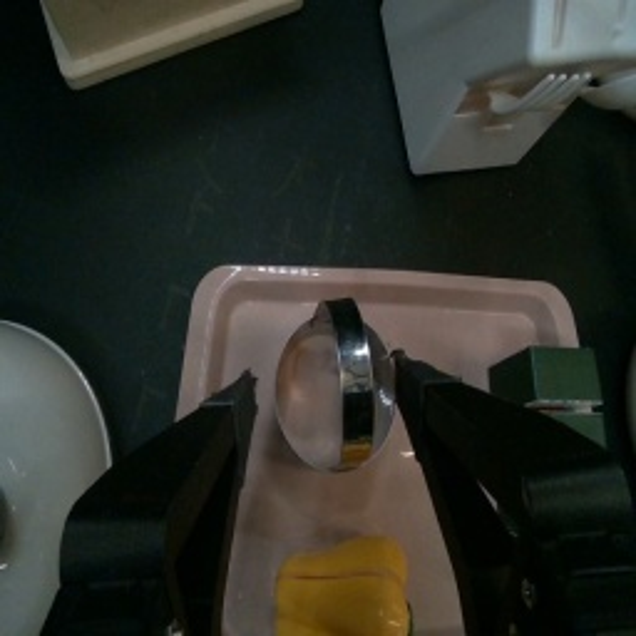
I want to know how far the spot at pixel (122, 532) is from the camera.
2.7 inches
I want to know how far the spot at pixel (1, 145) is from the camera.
8.6 inches
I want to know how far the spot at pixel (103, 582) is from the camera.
2.7 inches
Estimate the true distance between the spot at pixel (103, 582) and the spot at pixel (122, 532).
0.3 inches
